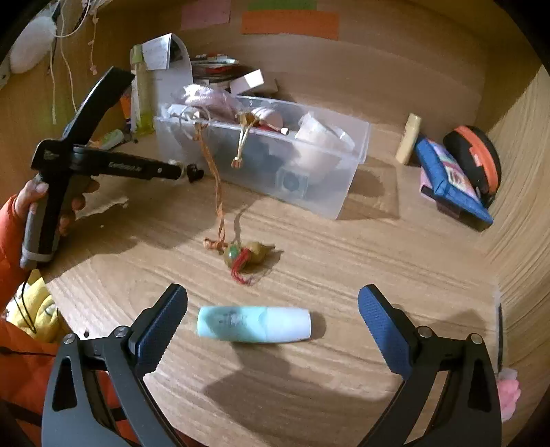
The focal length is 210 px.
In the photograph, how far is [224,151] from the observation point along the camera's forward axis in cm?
21.7

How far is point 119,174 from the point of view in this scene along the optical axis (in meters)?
0.14

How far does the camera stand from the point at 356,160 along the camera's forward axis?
0.520 ft

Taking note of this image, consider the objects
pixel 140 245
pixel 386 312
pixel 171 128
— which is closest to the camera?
pixel 386 312

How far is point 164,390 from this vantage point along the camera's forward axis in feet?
0.30

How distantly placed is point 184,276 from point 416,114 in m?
0.46

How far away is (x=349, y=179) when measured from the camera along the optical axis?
0.577ft

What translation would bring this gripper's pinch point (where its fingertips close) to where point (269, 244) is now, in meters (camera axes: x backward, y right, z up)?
(-0.048, -0.003, 0.023)

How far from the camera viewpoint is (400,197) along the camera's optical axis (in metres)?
0.26

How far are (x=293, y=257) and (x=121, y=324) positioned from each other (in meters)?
0.15

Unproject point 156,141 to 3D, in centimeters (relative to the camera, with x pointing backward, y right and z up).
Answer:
(-35.1, -22.8, 17.3)

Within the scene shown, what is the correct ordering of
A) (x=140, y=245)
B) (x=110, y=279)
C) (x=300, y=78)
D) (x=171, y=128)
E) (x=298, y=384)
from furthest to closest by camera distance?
(x=300, y=78)
(x=171, y=128)
(x=140, y=245)
(x=110, y=279)
(x=298, y=384)

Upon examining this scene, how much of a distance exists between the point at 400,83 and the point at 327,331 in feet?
1.41

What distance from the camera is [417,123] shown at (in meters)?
0.27

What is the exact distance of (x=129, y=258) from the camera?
0.16 meters

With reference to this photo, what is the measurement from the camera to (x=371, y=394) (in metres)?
0.09

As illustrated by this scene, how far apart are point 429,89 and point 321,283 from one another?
1.363 ft

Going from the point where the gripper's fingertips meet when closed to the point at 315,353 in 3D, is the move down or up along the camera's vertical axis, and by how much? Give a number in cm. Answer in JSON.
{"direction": "down", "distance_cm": 4.4}

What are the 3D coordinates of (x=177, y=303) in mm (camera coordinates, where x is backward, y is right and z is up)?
(-94, -47, -37)

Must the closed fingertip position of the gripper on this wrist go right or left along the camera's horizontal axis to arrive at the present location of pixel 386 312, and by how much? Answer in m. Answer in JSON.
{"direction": "right", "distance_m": 0.049}

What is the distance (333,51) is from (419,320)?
17.43 inches

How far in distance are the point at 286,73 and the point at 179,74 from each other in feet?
0.70

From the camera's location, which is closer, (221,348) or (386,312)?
(386,312)

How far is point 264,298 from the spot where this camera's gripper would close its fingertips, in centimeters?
2.3

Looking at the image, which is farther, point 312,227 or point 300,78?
point 300,78

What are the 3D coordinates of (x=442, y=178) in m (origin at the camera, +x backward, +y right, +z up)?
(-0.204, 0.222, 0.064)

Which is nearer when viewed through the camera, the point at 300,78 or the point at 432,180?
the point at 432,180
